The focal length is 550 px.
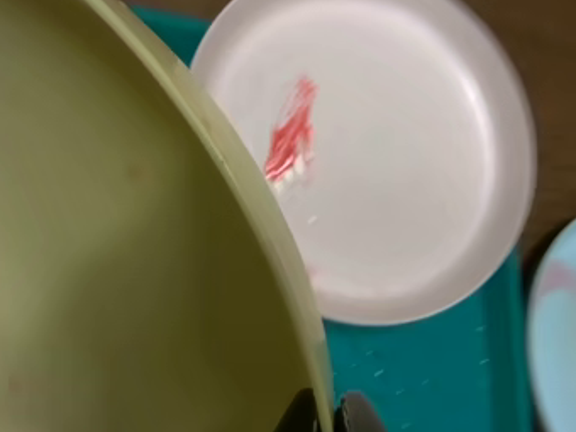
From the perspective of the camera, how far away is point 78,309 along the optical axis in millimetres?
125

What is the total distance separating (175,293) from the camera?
113mm

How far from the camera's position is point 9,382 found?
140mm

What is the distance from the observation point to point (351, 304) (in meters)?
0.262

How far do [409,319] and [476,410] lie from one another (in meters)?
0.064

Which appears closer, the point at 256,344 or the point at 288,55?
the point at 256,344

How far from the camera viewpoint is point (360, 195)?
11.29 inches

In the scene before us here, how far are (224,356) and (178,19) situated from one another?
22.1cm

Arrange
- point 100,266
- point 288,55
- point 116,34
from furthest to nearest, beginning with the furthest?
point 288,55, point 100,266, point 116,34

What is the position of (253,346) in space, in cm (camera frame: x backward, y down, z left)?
(-10.8, 2.5, 0.7)

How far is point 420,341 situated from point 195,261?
0.656 ft

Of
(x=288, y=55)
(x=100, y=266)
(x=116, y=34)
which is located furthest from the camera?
(x=288, y=55)

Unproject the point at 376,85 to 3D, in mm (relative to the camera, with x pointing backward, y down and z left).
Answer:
(-302, -72, -50)

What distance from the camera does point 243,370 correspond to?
111mm

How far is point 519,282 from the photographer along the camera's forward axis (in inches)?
11.35

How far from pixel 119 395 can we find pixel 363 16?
0.241 metres

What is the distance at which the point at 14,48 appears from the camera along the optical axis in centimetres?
11.1

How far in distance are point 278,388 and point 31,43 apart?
82mm

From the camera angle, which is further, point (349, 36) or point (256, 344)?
point (349, 36)

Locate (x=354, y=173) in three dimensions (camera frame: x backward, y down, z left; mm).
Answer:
(-289, -22, -36)

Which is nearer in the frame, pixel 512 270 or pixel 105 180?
pixel 105 180

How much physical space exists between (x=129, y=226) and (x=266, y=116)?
0.176 meters

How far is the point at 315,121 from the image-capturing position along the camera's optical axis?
28.9 centimetres
